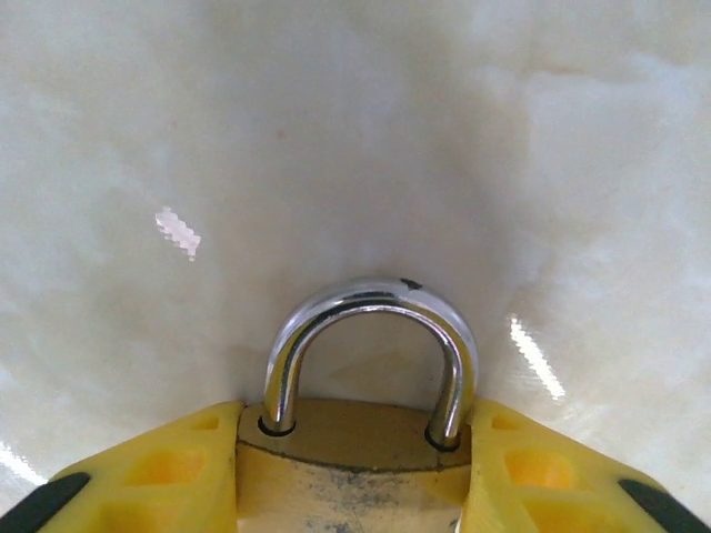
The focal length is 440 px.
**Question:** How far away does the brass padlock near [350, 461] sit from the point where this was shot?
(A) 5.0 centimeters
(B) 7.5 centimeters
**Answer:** B

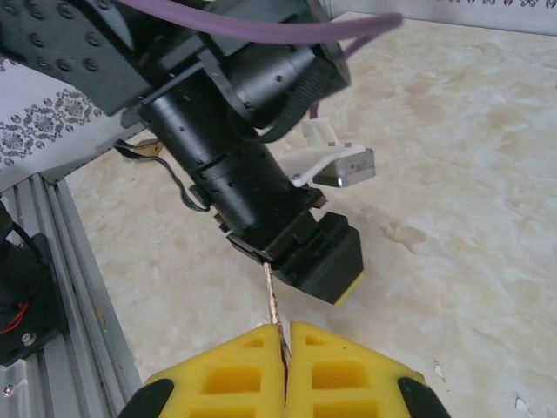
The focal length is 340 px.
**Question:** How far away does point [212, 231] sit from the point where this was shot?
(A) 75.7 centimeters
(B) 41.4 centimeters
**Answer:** B

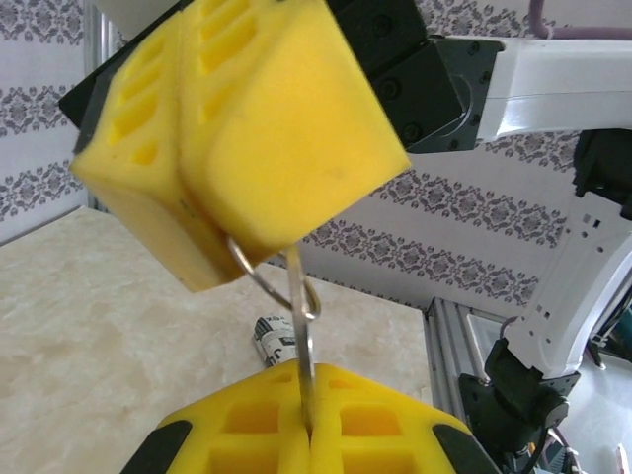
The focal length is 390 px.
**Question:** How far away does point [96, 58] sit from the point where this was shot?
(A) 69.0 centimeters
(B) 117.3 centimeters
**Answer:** A

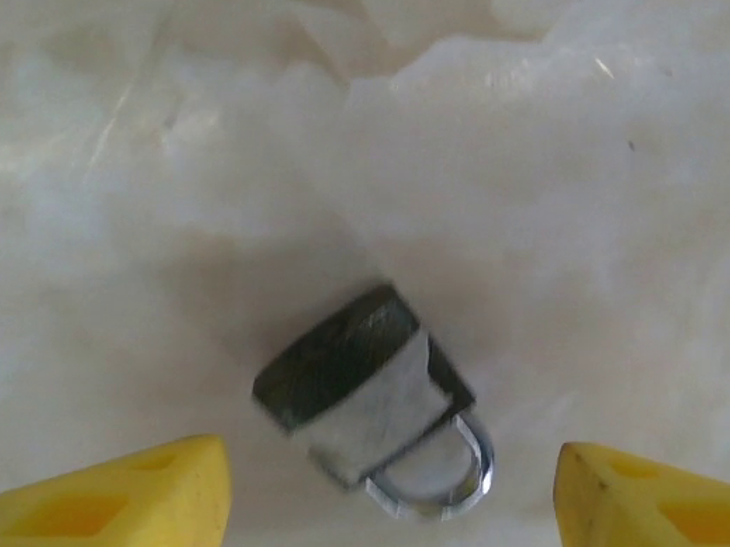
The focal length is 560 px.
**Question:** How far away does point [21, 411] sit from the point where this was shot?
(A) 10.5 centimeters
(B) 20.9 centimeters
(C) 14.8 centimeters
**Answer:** A

